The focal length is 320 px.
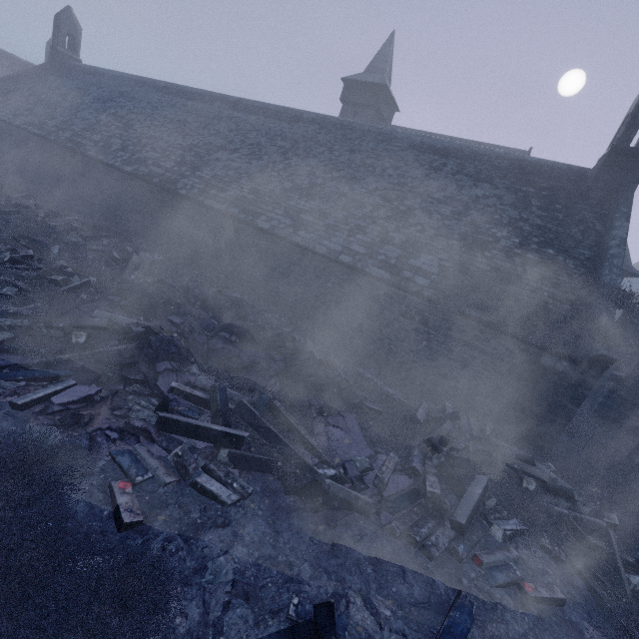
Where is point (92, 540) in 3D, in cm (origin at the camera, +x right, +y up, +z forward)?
(-234, -228, 329)

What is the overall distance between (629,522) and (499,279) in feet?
20.0

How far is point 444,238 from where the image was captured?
1102 cm

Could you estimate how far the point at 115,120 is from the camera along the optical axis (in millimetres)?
19797

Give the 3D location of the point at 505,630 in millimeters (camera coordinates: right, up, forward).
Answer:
(2340, -3909, 4016)

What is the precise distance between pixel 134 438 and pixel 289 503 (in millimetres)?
2478

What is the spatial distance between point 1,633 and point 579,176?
17730mm

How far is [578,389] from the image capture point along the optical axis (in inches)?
313

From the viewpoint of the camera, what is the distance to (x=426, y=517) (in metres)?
5.17

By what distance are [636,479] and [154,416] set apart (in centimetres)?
1188

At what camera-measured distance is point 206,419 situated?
5.39 meters

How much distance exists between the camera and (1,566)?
9.12 ft

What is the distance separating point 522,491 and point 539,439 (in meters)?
2.99

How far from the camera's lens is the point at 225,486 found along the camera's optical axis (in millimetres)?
4555

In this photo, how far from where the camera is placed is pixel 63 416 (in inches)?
180

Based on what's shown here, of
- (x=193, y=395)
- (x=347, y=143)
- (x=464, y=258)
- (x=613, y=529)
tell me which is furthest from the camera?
(x=347, y=143)

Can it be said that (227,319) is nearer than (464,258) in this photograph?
Yes

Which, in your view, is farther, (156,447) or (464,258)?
(464,258)

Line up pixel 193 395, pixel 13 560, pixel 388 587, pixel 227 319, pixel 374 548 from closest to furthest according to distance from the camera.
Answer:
1. pixel 13 560
2. pixel 388 587
3. pixel 374 548
4. pixel 193 395
5. pixel 227 319

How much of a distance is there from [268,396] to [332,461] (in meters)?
1.64

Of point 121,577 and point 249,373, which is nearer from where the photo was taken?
point 121,577

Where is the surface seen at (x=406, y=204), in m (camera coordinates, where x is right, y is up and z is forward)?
(3.36, 4.44, 12.29)

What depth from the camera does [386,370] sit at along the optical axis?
10109mm
